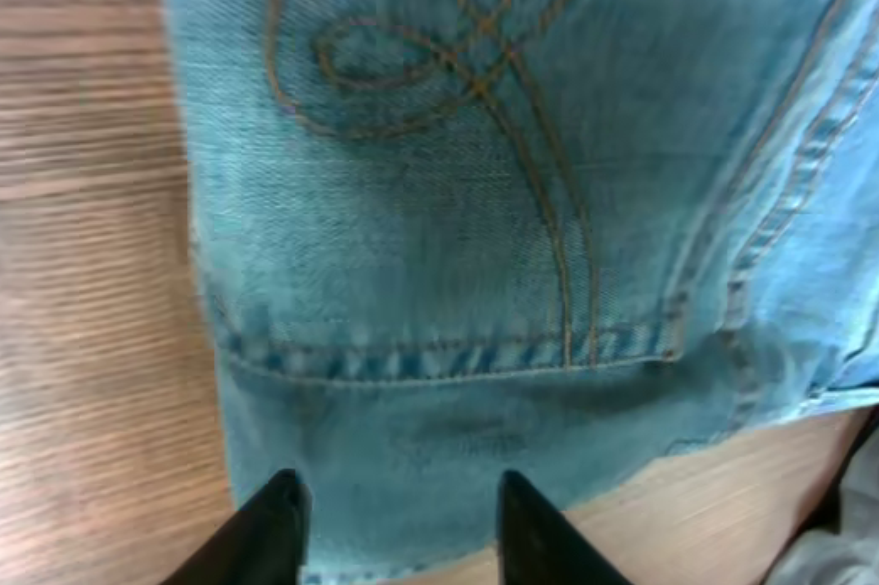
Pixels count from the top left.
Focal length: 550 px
[request] Test item: indicate whether the blue cloth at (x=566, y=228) is located left or right of the gripper.
[reply] right
[request] Checking: how far is the blue cloth from my camera right now? Measure in cm.
[reply] 15.9
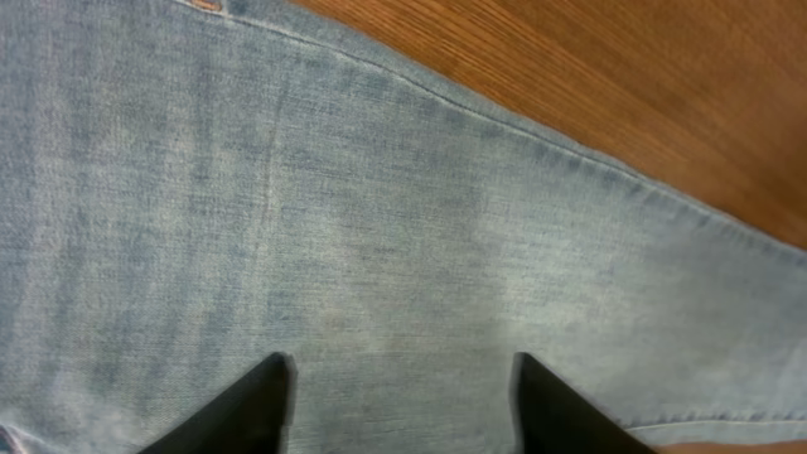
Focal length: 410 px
[request] Test item: indicate whether the blue cloth at (x=272, y=196) is located left or right of the gripper.
[reply] left
[request] Checking: how far is the blue cloth at (x=272, y=196) from my camera right now? Measure in cm.
[reply] 18.1
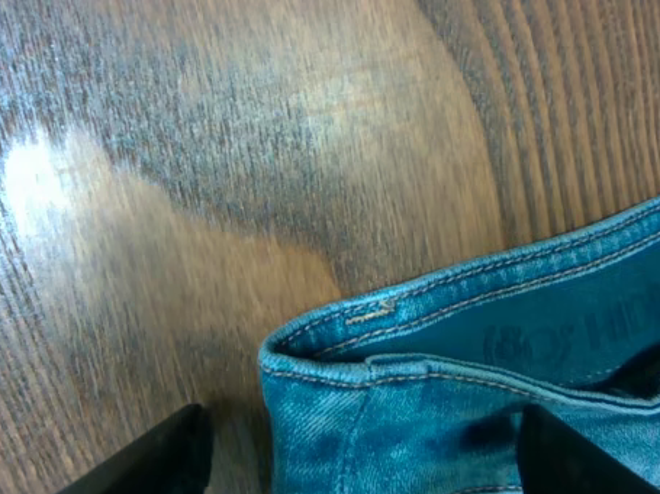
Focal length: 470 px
[request] Test item: indicate whether the blue cloth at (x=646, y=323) is located left or right of the gripper.
[reply] right
[request] Checking: how far is the blue cloth from my camera right now? Measure in cm.
[reply] 12.4
